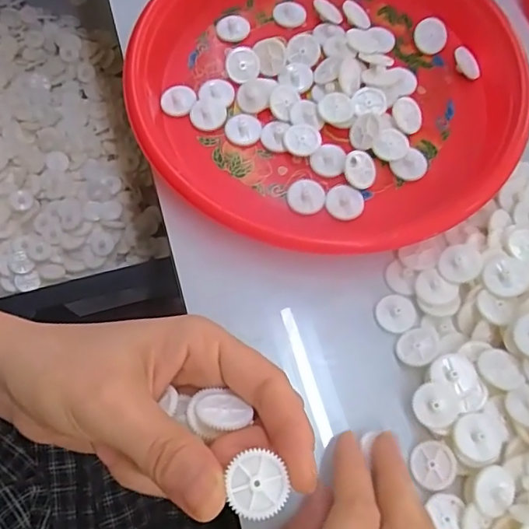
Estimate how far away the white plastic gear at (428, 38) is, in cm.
34.3
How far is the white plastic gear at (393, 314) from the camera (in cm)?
27.7
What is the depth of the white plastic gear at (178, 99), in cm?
32.4
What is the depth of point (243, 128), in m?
0.313
